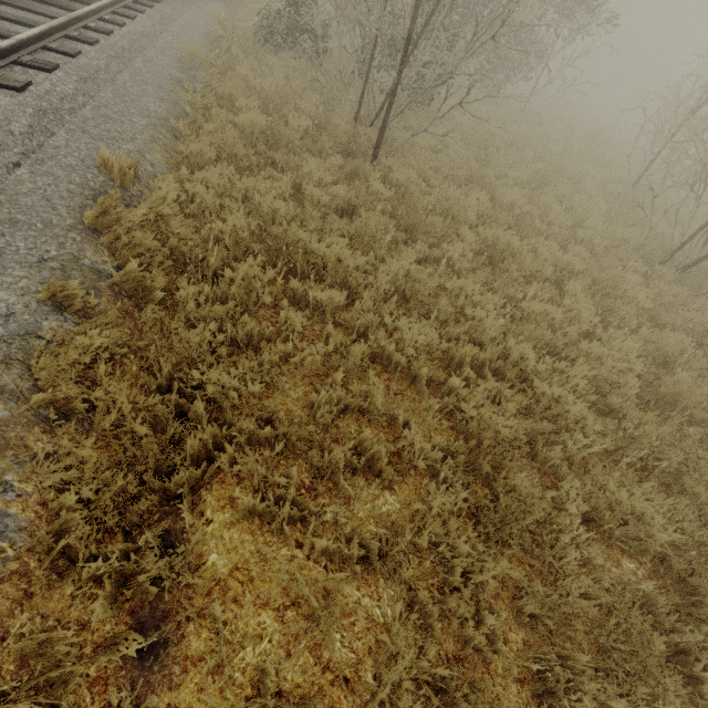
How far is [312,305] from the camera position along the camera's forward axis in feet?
14.6

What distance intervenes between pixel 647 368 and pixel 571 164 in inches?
466

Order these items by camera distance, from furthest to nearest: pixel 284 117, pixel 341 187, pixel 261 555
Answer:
1. pixel 284 117
2. pixel 341 187
3. pixel 261 555

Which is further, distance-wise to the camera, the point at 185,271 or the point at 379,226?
the point at 379,226

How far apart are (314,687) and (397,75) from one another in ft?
28.7

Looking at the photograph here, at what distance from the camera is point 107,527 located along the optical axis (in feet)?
8.07

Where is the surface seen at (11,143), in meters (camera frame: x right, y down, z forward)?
(-3.92, -2.41, 4.05)

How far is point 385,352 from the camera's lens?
408 centimetres

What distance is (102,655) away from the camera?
2006 millimetres

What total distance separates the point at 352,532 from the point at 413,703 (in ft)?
3.43

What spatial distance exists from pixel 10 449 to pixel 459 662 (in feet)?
11.2

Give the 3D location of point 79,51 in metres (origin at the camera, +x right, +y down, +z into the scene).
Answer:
(-4.77, -5.24, 6.14)

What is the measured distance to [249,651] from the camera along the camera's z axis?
2279mm

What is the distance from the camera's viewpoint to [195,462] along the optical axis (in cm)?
289

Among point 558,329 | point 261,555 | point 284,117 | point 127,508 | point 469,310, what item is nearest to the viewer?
point 127,508

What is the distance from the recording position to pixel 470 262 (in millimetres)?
6137

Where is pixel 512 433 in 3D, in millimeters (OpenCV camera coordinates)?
(1666, 830, 3715)

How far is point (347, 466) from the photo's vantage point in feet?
10.4

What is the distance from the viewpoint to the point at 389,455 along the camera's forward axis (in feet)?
11.5

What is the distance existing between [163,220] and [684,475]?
22.1ft

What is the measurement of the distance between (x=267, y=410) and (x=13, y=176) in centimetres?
384

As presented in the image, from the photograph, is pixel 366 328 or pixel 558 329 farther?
pixel 558 329

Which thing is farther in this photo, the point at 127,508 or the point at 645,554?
the point at 645,554
